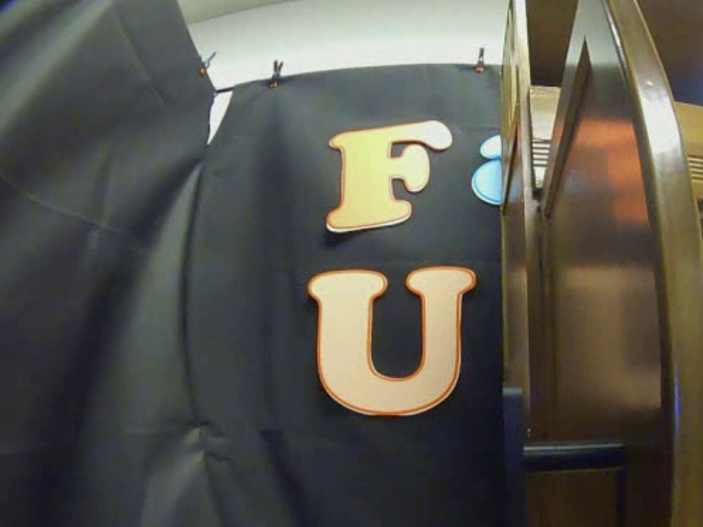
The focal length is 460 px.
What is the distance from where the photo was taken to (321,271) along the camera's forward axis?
94.4 centimetres

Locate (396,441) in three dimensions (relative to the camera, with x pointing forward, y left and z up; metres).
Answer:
(0.798, -0.071, -0.379)

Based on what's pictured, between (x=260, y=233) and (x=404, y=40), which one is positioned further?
(x=404, y=40)

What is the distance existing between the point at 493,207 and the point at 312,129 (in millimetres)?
510

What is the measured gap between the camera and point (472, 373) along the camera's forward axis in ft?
2.563

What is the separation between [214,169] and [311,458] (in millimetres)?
787

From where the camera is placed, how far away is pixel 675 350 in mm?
91

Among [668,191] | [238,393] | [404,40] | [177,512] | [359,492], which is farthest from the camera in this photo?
[404,40]

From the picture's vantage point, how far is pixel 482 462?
73.6 centimetres

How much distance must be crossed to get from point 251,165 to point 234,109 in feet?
0.801

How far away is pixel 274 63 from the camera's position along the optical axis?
3.973 ft

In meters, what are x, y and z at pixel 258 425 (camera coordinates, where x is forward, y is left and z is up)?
(0.886, 0.213, -0.362)

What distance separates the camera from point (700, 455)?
0.077 meters

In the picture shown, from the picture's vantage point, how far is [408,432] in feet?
2.605

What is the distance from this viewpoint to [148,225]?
2.869 ft

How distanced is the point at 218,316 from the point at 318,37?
953 mm

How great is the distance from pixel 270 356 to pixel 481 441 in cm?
47.8

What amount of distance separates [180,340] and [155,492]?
33.4 cm

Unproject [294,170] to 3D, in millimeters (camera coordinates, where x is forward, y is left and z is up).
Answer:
(1056, 146, 248)

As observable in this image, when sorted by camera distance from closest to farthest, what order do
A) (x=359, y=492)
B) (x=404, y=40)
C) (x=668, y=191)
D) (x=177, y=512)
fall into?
(x=668, y=191), (x=177, y=512), (x=359, y=492), (x=404, y=40)

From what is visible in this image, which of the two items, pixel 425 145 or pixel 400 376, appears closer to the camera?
pixel 400 376

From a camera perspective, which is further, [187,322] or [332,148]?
[332,148]

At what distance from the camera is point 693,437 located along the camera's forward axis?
0.262 ft
